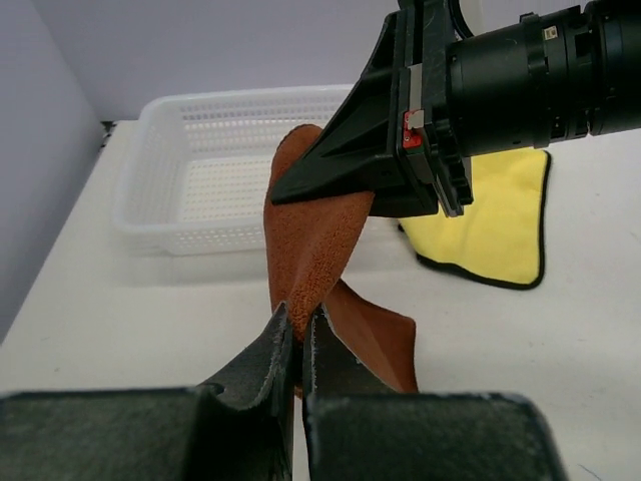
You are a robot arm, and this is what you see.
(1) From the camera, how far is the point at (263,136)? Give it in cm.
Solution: About 64.1 cm.
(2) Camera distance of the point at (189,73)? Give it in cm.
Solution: About 64.7 cm.
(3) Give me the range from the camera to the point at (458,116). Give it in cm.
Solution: About 17.5 cm.
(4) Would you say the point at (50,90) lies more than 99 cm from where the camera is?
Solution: No.
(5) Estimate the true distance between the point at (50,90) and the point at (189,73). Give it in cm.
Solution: About 20.8 cm.
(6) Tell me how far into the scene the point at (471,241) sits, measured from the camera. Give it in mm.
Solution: About 547 mm.
